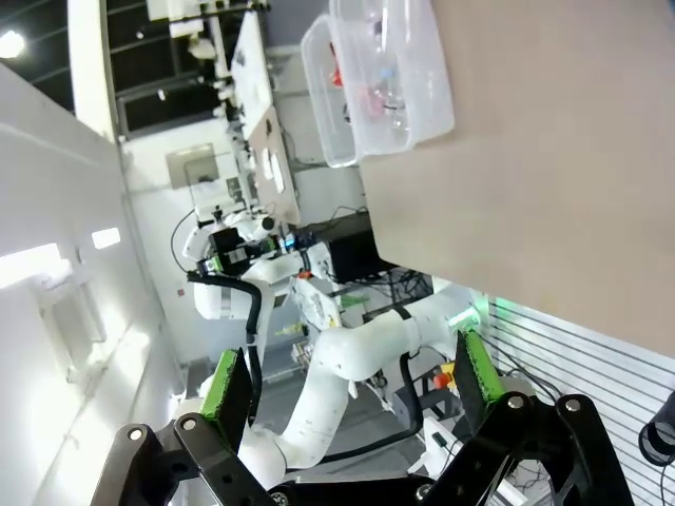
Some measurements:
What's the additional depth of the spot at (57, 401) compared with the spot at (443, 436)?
3.4 ft
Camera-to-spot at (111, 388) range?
9.5 ft
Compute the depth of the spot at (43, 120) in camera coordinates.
8.2 ft
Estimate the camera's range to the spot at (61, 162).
9.4 ft
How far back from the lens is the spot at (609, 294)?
1.3 ft
